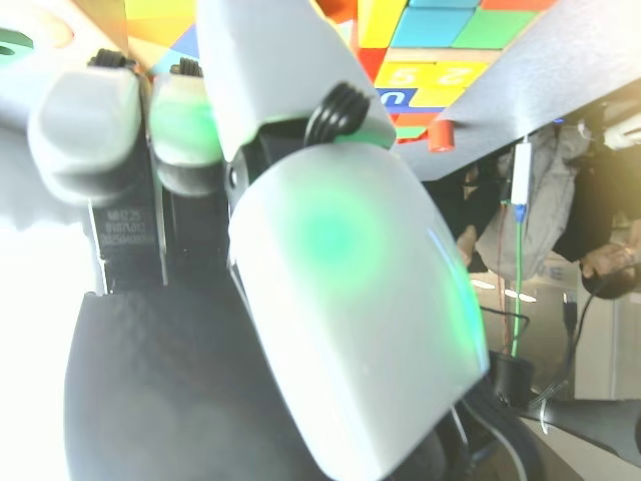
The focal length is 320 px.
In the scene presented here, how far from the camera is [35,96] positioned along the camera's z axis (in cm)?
25.8

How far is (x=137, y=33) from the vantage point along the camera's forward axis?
0.18m

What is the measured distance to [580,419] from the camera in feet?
1.48

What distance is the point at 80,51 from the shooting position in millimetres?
143
